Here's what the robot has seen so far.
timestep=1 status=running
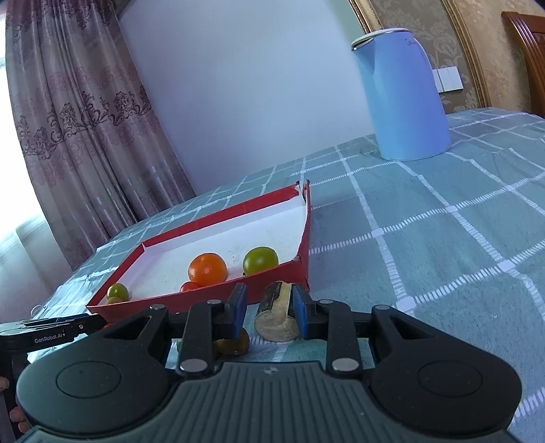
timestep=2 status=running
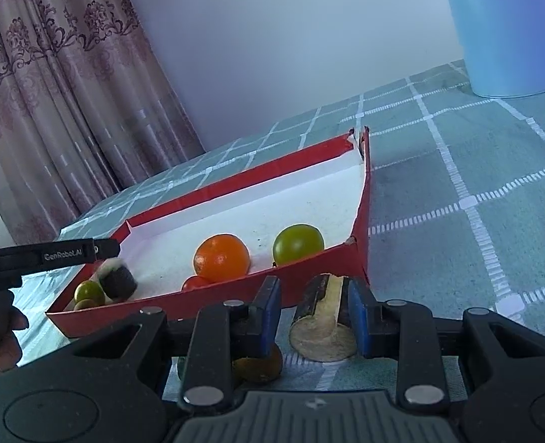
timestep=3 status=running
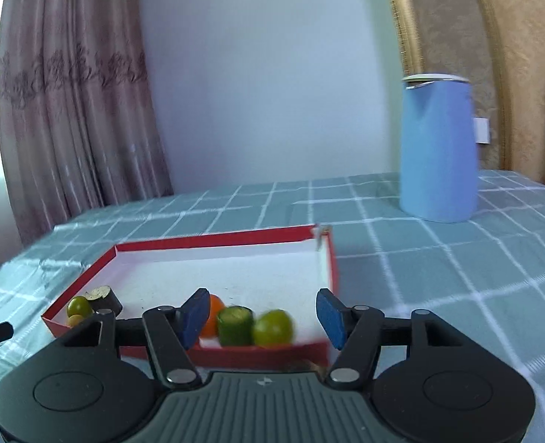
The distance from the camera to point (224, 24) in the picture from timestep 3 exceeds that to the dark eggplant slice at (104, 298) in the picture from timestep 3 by 75.7 cm.
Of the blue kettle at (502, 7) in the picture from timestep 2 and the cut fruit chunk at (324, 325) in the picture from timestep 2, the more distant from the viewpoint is the blue kettle.
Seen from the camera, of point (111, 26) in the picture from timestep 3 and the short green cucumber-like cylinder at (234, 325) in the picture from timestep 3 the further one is point (111, 26) in the picture from timestep 3.
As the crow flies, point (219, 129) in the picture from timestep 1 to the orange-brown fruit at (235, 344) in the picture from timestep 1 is 126.7 cm.
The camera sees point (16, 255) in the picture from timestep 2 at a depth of 20.5 cm.
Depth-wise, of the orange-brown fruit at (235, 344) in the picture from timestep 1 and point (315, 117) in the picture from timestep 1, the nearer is the orange-brown fruit at (235, 344) in the picture from timestep 1.
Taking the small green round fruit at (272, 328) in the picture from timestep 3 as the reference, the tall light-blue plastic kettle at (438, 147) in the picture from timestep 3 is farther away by 15.1 cm.
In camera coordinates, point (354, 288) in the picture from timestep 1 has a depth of 19.3 cm.
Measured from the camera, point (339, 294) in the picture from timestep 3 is 27.4 cm away.
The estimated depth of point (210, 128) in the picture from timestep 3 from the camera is 125.2 cm.
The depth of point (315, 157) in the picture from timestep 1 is 64.8 cm.
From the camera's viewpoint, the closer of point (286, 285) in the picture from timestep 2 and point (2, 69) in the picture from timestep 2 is point (286, 285) in the picture from timestep 2.
